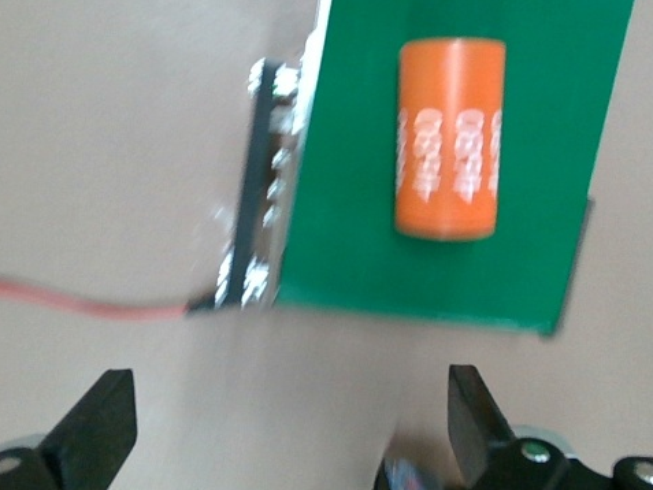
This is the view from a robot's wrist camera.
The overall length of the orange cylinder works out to eighty-eight millimetres.
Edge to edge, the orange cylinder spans forty-five millimetres.
